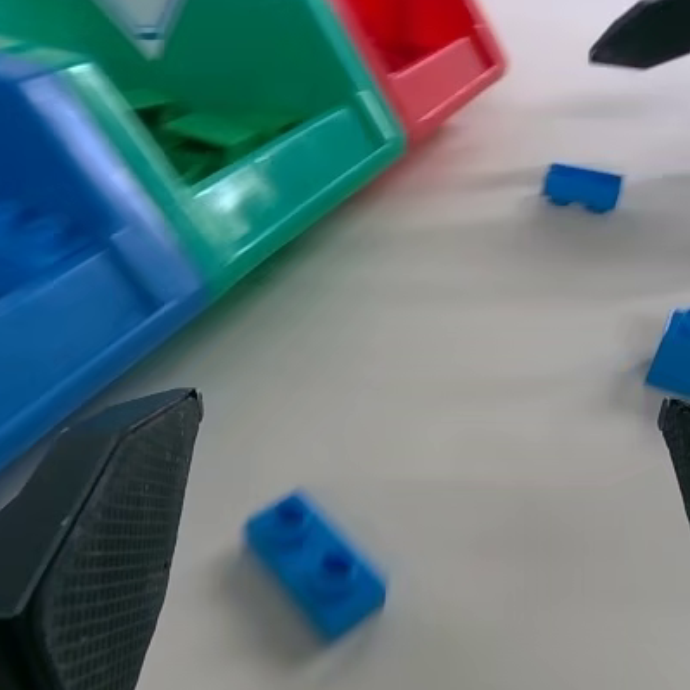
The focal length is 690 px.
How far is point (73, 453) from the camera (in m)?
0.073
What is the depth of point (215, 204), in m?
0.197
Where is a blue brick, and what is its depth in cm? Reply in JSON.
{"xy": [334, 583], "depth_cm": 14.1}
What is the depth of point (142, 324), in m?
0.169
